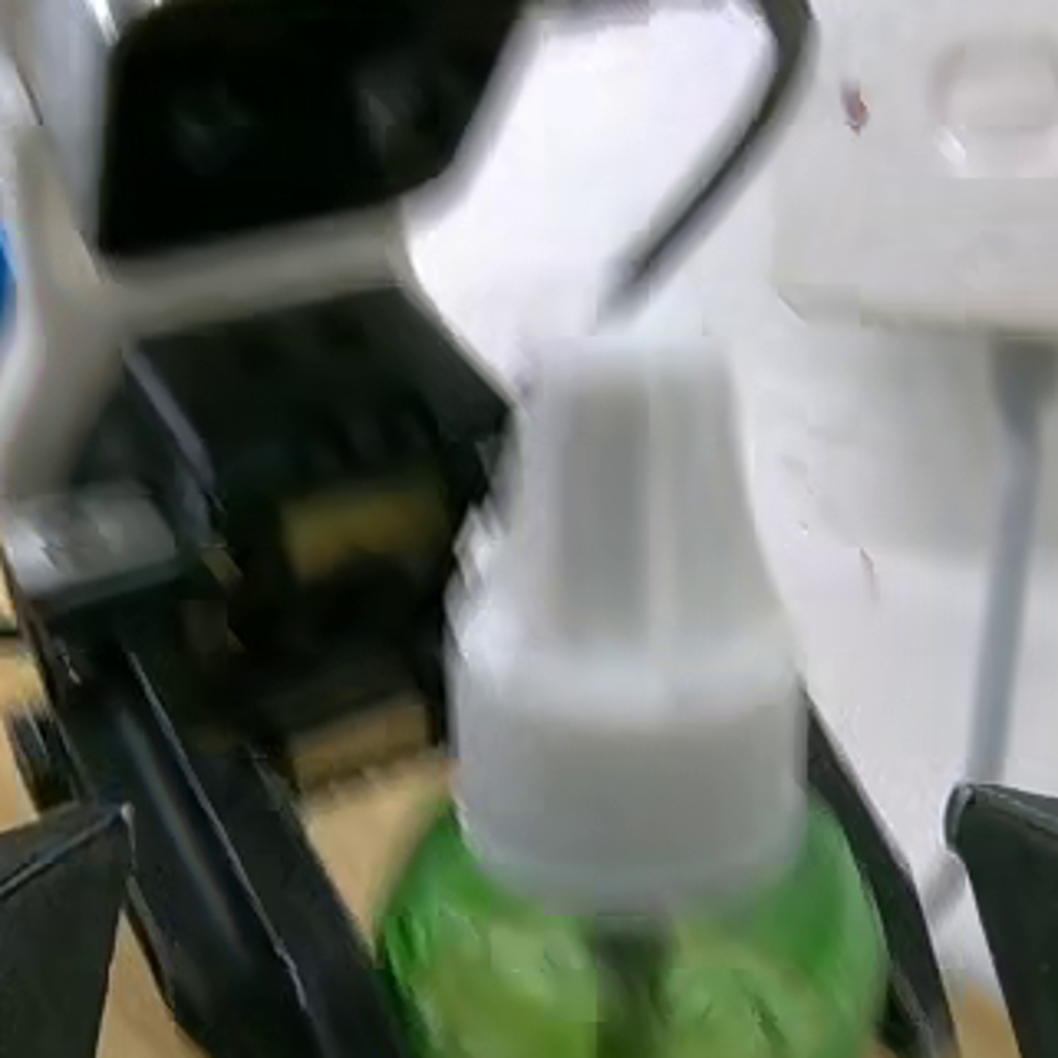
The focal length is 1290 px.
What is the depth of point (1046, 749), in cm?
29.0
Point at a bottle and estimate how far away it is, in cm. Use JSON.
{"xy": [631, 944], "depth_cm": 10.1}
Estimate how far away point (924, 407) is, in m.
0.28
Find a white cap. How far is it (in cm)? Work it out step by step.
Location: (624, 657)
Endpoints: (627, 334), (627, 911)
Size in pixels = 911 − 334 = 577 px
Real size ≈ 4.3 cm
Distance from the camera = focal length × real size ÷ size in pixels = 1290 × 4.3 ÷ 577 = 9.6 cm
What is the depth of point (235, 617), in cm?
15.1
